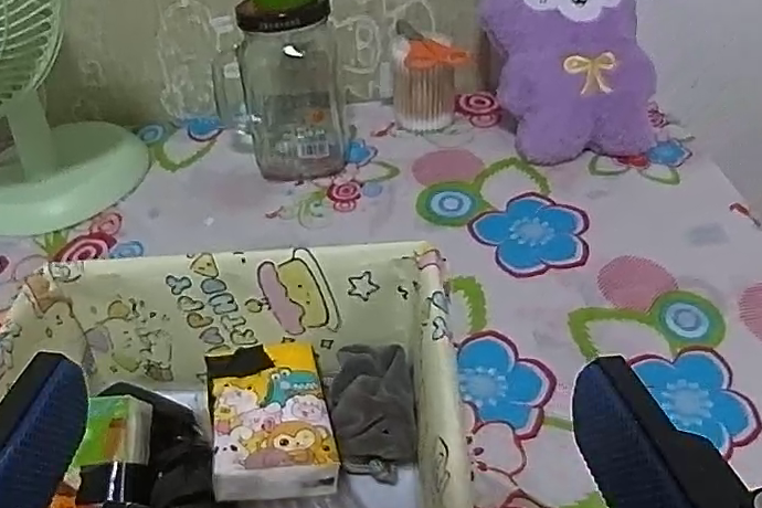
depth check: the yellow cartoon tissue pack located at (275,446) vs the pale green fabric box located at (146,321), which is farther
pale green fabric box

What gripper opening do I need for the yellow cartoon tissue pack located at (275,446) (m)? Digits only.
0.048

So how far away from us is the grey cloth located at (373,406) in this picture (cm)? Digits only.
26.6

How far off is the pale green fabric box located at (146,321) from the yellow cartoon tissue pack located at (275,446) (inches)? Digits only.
4.0

